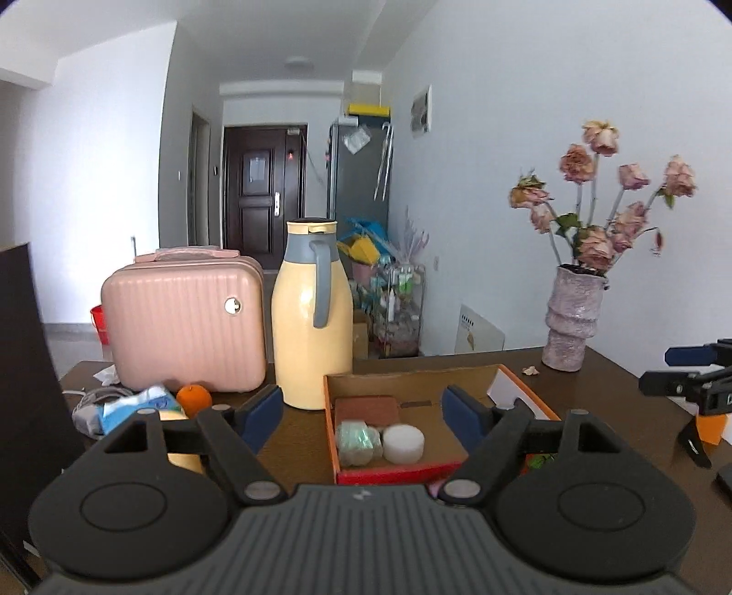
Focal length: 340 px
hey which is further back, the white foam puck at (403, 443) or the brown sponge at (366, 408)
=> the brown sponge
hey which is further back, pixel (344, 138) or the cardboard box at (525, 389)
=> pixel (344, 138)
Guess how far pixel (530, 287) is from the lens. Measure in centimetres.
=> 118.5 cm
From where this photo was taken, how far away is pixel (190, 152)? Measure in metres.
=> 2.999 m
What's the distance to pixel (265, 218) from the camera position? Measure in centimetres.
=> 453.9 cm
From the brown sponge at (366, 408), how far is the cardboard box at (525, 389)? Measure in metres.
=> 0.269 m
